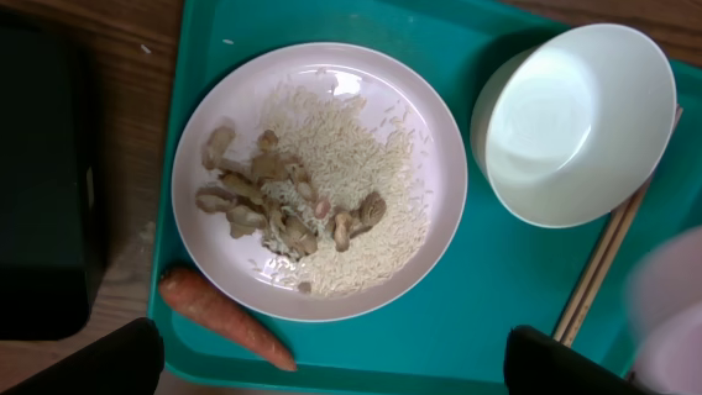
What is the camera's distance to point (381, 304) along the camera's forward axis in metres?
0.291

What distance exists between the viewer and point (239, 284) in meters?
0.273

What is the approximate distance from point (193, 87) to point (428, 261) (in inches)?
7.55

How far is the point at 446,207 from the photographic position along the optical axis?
278 millimetres

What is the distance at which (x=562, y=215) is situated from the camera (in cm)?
28.9

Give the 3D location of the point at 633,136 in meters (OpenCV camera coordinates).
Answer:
(0.181, -0.039, 0.264)

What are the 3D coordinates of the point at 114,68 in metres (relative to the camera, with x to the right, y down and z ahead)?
(-0.137, -0.075, 0.225)

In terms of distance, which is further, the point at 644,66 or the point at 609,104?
the point at 609,104

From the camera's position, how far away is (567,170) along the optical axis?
29.3 cm

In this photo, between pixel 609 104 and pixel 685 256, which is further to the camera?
pixel 609 104

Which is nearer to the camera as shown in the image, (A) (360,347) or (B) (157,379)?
(B) (157,379)

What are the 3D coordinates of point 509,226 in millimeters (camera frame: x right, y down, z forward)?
(120, 22, 311)

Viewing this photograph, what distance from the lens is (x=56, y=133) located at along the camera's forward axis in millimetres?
230

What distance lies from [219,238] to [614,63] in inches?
10.76

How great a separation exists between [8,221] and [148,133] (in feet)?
0.354

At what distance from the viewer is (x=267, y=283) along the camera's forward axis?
0.927ft

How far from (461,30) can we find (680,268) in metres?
0.177

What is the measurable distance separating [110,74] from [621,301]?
0.429m

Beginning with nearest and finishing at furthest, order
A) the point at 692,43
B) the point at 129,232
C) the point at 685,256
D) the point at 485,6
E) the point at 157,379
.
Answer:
1. the point at 157,379
2. the point at 685,256
3. the point at 485,6
4. the point at 129,232
5. the point at 692,43

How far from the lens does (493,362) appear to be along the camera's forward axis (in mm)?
358

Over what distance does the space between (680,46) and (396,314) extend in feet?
0.911

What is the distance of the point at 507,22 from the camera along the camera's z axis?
248mm

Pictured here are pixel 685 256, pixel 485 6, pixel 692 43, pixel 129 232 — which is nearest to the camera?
pixel 685 256
